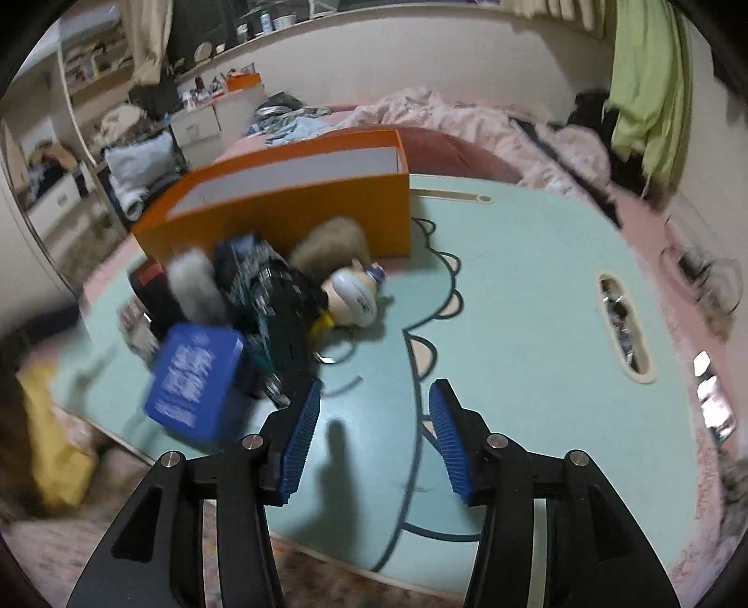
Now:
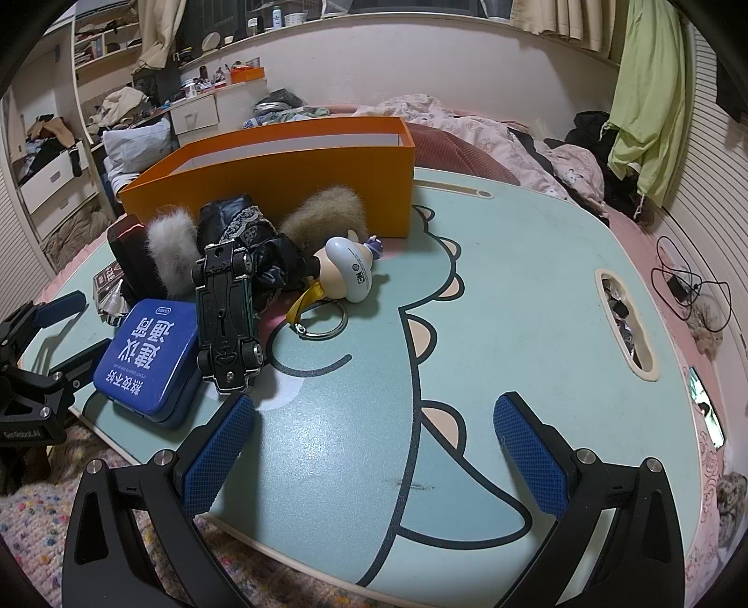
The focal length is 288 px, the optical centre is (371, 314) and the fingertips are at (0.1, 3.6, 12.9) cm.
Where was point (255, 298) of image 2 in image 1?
[276, 331]
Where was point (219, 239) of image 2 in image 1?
[234, 278]
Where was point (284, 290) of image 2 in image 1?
[298, 317]
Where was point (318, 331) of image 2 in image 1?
[331, 356]
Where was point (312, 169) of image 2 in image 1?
[314, 200]
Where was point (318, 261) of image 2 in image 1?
[326, 295]
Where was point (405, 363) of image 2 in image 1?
[409, 382]
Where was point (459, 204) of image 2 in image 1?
[460, 213]
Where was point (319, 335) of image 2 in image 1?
[333, 359]
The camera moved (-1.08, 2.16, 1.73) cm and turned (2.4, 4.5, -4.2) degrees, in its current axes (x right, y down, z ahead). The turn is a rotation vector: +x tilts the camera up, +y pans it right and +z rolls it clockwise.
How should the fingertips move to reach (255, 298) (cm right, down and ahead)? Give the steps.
In image 1: (276, 331)
Lens distortion: small
With the camera's turn undone = (276, 331) rotated by (-2.4, -4.5, 4.2) degrees = (248, 336)
Disparity in y = 336 − 298 = 38 px
Pixels from centre = 336 − 314 = 22 px
Depth = (focal length × move down − pixels from centre × move ahead) ÷ disparity = (288 × 2.16 − 22 × 1.73) ÷ 38 = (622.08 − 38.06) ÷ 38 = 584.02 ÷ 38 = 15.4 cm
Right of the camera ≈ -6.6 cm
Down from the camera ≈ -0.9 cm
Offset = (right, down, depth) − fingertips = (-6.6, -0.9, 15.4) − (0.1, 3.6, 12.9) = (-6.7, -4.5, 2.5) cm
Between the fingers? no
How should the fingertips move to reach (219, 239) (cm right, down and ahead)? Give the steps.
In image 1: (234, 278)
Lens distortion: too large to triangulate
Estimated depth ≈ 14.3 cm
Right of the camera ≈ -8.6 cm
Down from the camera ≈ -4.2 cm
Offset = (right, down, depth) − fingertips = (-8.6, -4.2, 14.3) − (0.1, 3.6, 12.9) = (-8.7, -7.8, 1.4) cm
Between the fingers? no
